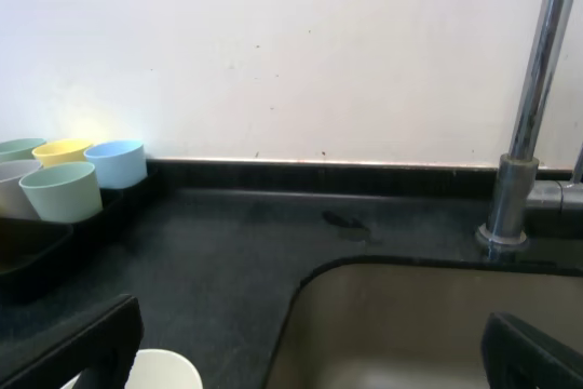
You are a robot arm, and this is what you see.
Q: teleop check: sideways distance from claw to the green cup seen at x=59, y=188?
A: Left 28.6 cm.
Q: How far does the camera sit from the green cup seen at x=59, y=188?
A: 39.1 cm.
